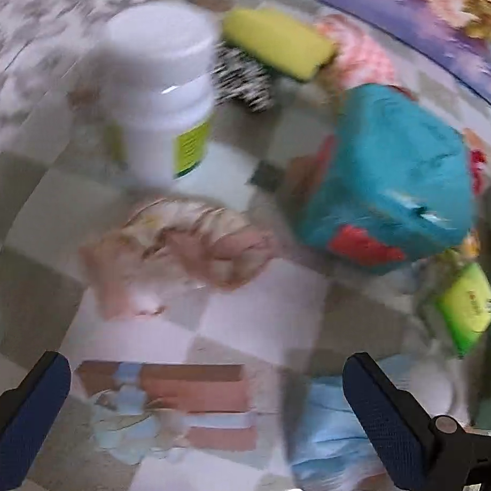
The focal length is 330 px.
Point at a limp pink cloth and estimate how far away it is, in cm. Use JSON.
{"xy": [177, 245], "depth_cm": 16.2}
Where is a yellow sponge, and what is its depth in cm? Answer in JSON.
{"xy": [284, 43], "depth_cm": 18.9}
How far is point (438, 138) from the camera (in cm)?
12.8
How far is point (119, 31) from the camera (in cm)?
11.0
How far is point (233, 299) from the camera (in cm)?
18.5
